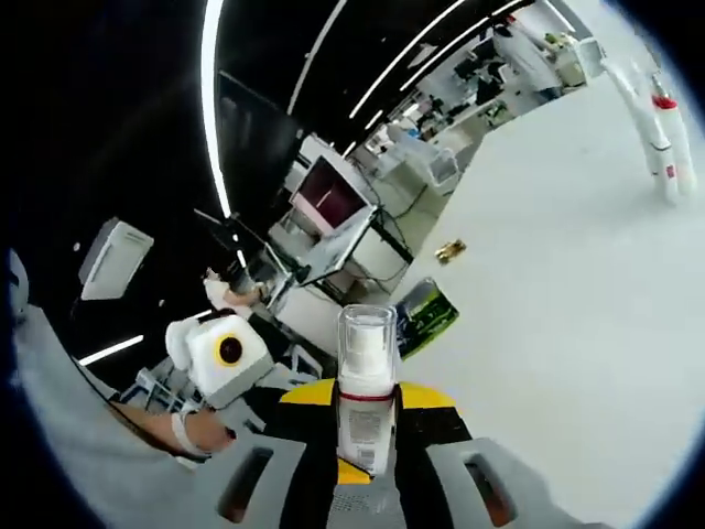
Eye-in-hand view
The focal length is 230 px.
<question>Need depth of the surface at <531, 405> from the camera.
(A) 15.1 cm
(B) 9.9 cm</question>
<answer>(A) 15.1 cm</answer>
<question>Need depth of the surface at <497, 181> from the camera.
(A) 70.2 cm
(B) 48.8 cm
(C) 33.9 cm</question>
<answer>(B) 48.8 cm</answer>
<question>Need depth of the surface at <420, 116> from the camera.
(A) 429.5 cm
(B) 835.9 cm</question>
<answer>(A) 429.5 cm</answer>
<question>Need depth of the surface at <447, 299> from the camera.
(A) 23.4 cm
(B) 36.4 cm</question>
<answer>(B) 36.4 cm</answer>
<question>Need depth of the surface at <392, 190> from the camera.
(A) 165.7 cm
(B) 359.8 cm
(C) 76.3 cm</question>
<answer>(B) 359.8 cm</answer>
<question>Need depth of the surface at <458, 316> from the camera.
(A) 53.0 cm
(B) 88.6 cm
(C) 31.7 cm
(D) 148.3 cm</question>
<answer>(C) 31.7 cm</answer>
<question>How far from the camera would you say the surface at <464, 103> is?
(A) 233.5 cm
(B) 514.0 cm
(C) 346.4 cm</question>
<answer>(A) 233.5 cm</answer>
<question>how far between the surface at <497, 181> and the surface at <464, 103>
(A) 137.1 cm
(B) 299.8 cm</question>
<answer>(B) 299.8 cm</answer>
